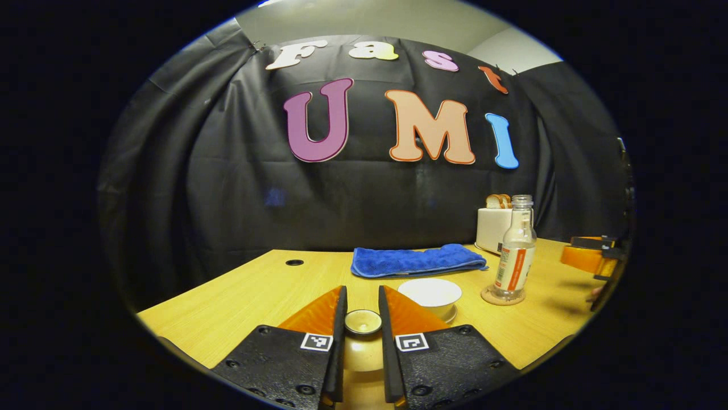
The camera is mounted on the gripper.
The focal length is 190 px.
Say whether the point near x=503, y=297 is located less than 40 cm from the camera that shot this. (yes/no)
Yes.
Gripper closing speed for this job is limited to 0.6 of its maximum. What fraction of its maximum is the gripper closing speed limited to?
0.6 of its maximum
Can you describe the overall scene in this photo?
A gripper with black and orange fingers reaches over a light wooden table holding a folded blue cloth, a white bowl-like dish, a clear glass bottle and a white toaster with bread in it. Behind the table hangs a black curtain decorated with large colourful letters.
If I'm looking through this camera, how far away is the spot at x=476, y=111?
54.3 cm.
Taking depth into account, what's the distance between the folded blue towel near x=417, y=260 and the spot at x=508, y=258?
21.4 cm.
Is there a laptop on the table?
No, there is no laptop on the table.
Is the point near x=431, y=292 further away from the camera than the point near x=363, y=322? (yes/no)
Yes.
